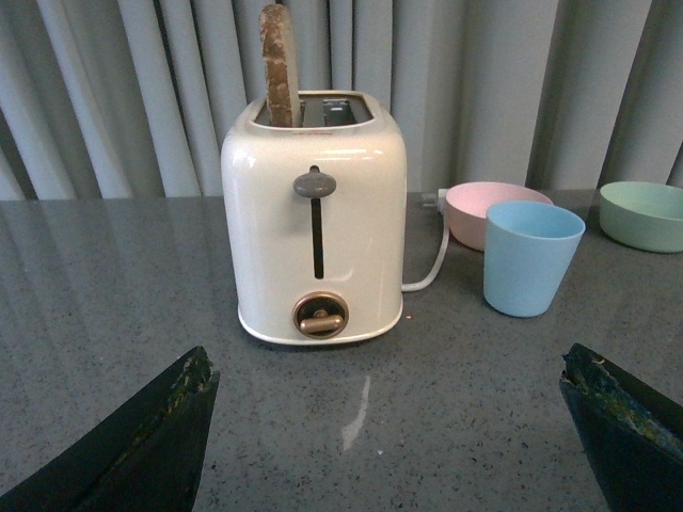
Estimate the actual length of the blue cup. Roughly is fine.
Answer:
about 10 centimeters
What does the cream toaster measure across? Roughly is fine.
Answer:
about 12 centimeters
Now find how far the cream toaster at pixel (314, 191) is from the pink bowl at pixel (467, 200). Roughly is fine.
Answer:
about 34 centimeters
